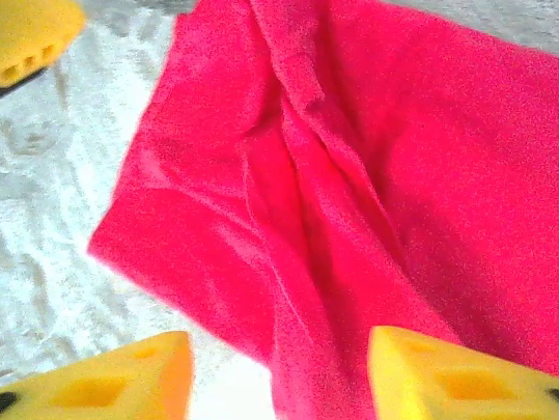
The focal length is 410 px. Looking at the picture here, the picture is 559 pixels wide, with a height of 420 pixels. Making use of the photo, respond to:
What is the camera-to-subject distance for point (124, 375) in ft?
0.236

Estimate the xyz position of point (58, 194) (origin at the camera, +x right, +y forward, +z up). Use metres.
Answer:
(-0.166, 0.301, 0.012)

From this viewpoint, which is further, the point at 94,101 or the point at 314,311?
the point at 94,101

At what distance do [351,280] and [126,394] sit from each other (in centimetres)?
15.7

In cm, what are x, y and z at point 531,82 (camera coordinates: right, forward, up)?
(12.0, 19.0, 6.1)

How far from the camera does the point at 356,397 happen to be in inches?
8.06

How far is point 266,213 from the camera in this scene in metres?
0.217

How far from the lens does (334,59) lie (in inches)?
8.62

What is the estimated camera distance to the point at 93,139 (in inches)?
11.28

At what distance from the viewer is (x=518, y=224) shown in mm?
191

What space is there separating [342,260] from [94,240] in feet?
0.532

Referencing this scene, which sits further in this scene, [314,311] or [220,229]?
[220,229]

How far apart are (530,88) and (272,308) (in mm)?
174

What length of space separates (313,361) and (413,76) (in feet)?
0.505

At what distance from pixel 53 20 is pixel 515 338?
0.928 feet

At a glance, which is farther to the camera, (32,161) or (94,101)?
(32,161)

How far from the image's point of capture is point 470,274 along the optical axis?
198mm

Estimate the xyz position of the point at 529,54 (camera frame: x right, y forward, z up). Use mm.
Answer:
(121, 193, 76)

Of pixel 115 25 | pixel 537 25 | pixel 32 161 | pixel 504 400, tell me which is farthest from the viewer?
pixel 32 161

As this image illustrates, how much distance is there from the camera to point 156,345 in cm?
8.4

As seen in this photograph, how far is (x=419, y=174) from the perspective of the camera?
0.671 ft

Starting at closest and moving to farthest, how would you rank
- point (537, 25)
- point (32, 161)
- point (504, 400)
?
1. point (504, 400)
2. point (537, 25)
3. point (32, 161)

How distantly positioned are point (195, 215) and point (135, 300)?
84 millimetres
